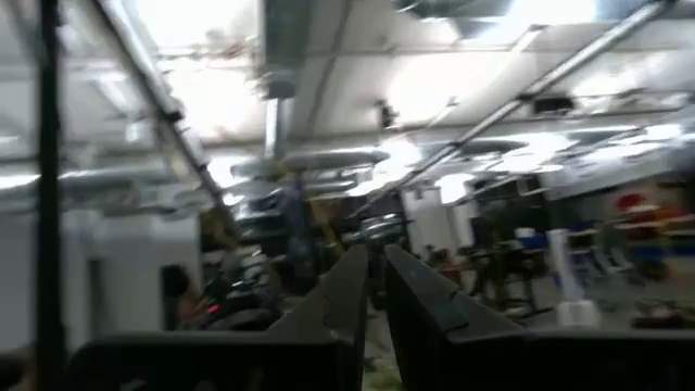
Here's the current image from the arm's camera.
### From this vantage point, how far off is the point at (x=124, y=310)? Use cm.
446.0 cm

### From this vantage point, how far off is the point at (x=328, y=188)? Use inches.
209.6 in

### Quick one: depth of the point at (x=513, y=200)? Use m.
5.328 m

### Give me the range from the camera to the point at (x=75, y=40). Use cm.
241.9 cm

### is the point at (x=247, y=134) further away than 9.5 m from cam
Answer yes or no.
no

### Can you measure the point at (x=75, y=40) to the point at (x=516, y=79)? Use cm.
407.6 cm

